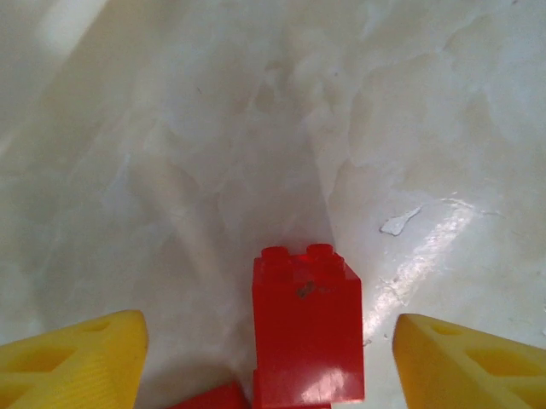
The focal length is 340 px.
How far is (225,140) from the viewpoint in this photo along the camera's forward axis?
0.398 ft

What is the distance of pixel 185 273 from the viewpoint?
12.7cm

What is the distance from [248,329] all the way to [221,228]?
0.041m

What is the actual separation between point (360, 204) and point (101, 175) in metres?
0.096

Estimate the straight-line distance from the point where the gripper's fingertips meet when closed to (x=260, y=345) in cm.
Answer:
0.5

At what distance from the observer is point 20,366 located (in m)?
0.067

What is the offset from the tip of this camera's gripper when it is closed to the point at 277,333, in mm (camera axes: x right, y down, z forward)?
(2, 2, 2)

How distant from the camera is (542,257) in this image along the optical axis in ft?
0.422

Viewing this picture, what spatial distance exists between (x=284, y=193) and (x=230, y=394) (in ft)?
0.249

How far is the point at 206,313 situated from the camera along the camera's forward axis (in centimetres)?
12.9

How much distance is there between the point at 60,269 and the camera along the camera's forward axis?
0.413ft

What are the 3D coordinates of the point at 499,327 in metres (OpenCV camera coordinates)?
(0.092, 0.048, 0.132)

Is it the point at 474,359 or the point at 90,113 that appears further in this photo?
the point at 90,113

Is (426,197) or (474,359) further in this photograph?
(426,197)

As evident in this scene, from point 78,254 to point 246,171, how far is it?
0.071m

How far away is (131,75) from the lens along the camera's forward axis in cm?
11.8

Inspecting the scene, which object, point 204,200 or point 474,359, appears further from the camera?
point 204,200

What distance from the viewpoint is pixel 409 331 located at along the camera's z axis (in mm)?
85

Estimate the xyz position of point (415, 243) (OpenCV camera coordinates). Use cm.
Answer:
(5.6, 1.4, 12.7)

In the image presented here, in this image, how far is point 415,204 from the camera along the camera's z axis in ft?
0.412

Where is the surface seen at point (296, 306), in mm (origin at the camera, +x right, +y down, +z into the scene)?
(8, 28, 96)

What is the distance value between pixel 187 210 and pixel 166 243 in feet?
0.049

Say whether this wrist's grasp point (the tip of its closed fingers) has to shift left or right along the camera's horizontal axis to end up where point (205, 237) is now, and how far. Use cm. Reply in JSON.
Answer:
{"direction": "left", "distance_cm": 2.4}

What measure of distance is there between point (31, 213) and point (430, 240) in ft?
0.491

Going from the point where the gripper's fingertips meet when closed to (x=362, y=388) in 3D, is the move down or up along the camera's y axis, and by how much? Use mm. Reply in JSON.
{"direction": "down", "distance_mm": 19}
